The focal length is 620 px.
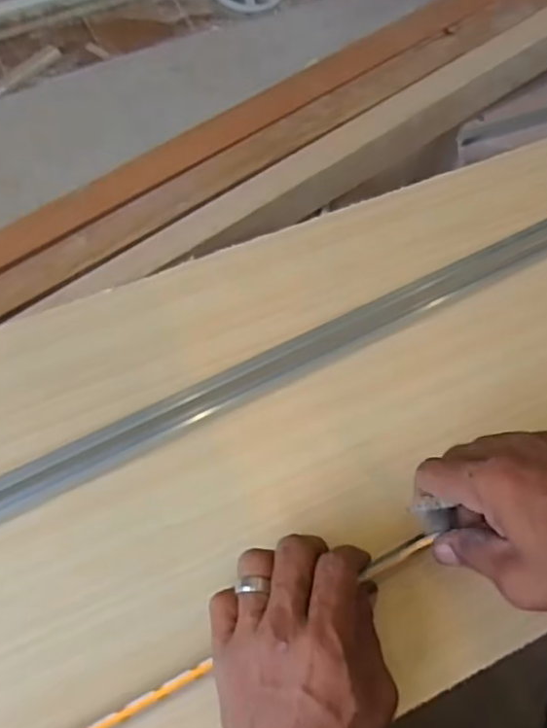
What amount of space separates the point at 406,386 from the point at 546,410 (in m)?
0.10

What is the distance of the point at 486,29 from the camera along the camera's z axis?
0.59 m

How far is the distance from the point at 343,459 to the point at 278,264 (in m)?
0.16

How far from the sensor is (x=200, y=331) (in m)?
0.46

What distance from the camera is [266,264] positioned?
480 mm

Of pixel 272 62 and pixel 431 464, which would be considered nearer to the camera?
pixel 431 464

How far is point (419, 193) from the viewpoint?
53.0cm

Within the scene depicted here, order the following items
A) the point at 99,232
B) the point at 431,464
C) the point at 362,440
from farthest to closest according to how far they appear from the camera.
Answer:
the point at 99,232
the point at 362,440
the point at 431,464

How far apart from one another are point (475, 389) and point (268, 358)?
0.15 metres

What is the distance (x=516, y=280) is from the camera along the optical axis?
481mm

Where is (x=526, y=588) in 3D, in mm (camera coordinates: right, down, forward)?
(126, 113, 307)

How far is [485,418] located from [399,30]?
401mm

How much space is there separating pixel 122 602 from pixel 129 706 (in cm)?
5.7

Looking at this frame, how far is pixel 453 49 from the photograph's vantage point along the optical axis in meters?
0.58

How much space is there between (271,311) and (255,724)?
0.27 metres

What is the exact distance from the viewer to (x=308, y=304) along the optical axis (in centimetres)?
47.1

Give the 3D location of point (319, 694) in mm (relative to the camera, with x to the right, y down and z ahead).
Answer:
(22, 161, 300)

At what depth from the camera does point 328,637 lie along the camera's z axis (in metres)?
0.31

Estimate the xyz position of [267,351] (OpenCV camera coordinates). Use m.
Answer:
(-0.005, -0.009, 0.458)

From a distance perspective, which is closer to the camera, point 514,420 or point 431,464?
point 431,464

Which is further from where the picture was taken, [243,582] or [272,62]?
[272,62]

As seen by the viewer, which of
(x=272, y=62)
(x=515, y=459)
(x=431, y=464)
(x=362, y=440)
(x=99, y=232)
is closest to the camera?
(x=515, y=459)

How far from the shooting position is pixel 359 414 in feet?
1.42
